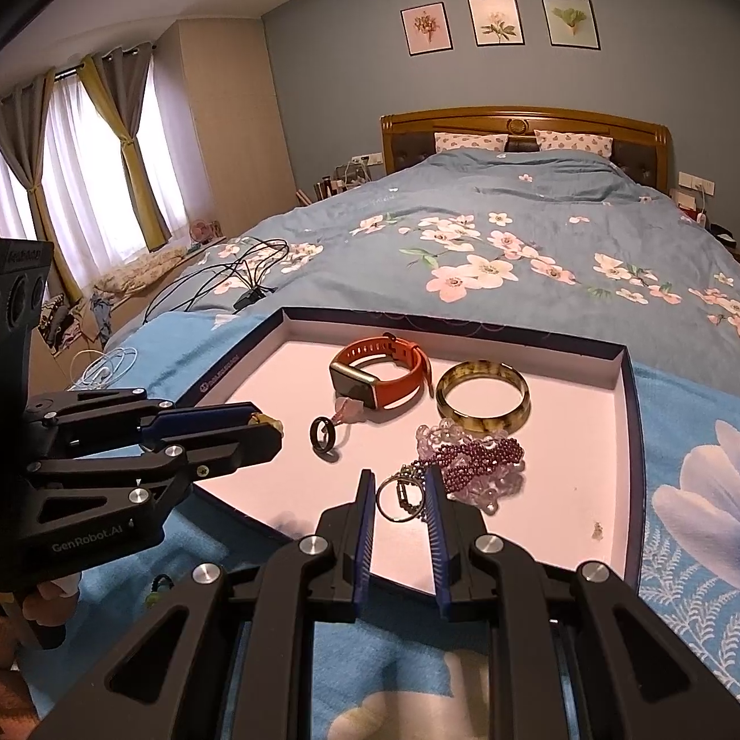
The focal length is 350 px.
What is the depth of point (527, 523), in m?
0.16
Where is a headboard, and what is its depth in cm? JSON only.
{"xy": [640, 145], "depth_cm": 119.0}
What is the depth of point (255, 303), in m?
0.59
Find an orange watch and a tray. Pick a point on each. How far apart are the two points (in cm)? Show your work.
Orange watch: at (356, 383), depth: about 22.9 cm
Tray: at (577, 510), depth: about 16.0 cm
Offset across the image: about 14.0 cm
Depth offset = 22.9 - 16.0 = 6.9 cm
Straight-line distance = sqrt(offset across the image^2 + depth offset^2) = sqrt(14.0^2 + 6.9^2) = 15.6 cm
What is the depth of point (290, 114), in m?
2.04
